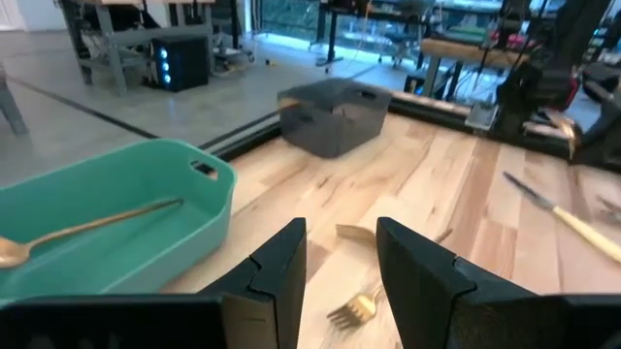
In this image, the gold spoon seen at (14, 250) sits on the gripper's left.
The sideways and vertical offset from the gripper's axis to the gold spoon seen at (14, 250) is 23 cm to the left and 7 cm down.
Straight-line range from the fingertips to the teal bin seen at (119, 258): 29 cm.
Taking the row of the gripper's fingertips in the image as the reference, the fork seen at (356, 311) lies below it.
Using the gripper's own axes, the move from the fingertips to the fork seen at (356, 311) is 3 cm to the right, 15 cm down and 13 cm forward.
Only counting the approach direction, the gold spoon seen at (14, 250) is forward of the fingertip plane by 10 cm.
